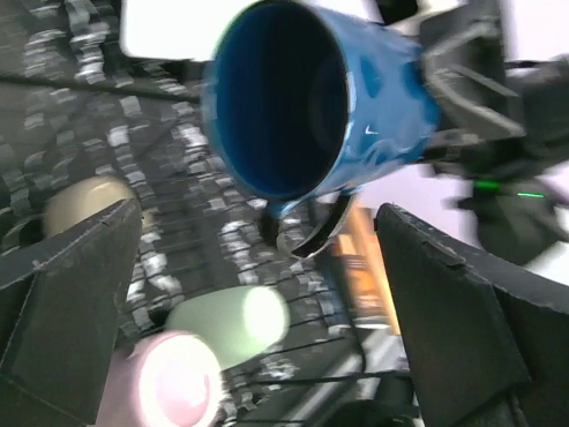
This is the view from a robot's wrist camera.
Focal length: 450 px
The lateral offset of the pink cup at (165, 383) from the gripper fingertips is 2.9 inches left.
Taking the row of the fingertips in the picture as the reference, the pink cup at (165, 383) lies below it.
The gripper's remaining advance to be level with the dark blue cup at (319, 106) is 4.3 inches.
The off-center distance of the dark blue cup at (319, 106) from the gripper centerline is 1.3 inches right.
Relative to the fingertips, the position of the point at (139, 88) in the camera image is higher.
